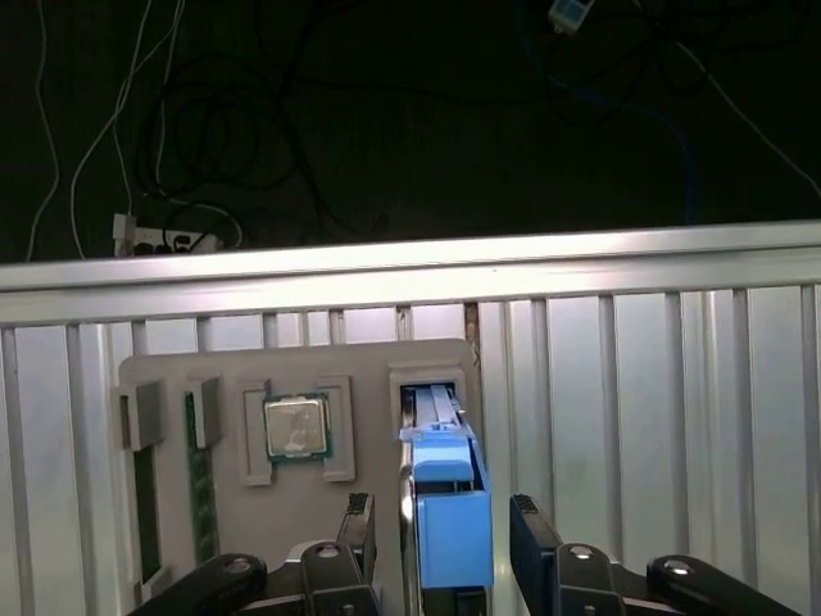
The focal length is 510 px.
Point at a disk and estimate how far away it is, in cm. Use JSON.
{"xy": [450, 533], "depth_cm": 14.2}
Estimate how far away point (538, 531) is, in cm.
12.3
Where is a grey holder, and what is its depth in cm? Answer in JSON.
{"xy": [348, 366], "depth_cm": 29.2}
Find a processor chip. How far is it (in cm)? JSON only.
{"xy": [295, 426], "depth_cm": 28.2}
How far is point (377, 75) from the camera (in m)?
1.114
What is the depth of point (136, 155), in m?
1.141
